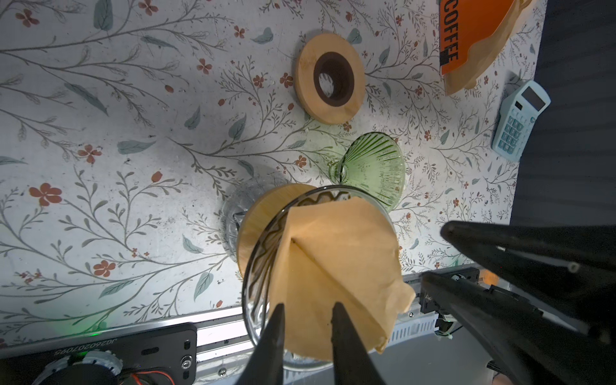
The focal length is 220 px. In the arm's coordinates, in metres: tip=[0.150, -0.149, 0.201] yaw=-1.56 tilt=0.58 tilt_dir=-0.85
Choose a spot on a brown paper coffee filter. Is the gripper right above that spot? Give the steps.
Brown paper coffee filter: pixel (351, 235)
Spot straight below the gripper: (237, 223)
Error right in the picture ≈ 0.054 m
Error up in the picture ≈ 0.016 m (measured in the arm's xy plane; from this camera angle, the point appears below the landing spot)
Picture right, in the arm's axes = (cos(yaw), sin(yaw)) = (cos(-1.56), sin(-1.56)) = (0.011, -1.000)
Picture up, in the arm's axes = (-sin(yaw), cos(yaw)) = (1.000, 0.011)
Move = error right · picture right + error up · picture up = 0.054 · (0.011, -1.000) + 0.016 · (1.000, 0.011) = (0.017, -0.054) m
Target = tip + move = (0.150, -0.149) + (0.017, -0.054) = (0.167, -0.203) m
Distance to move = √(0.017² + (-0.054)²) = 0.057 m
Lined up (within 0.02 m)? 0.057 ≥ 0.02, so no
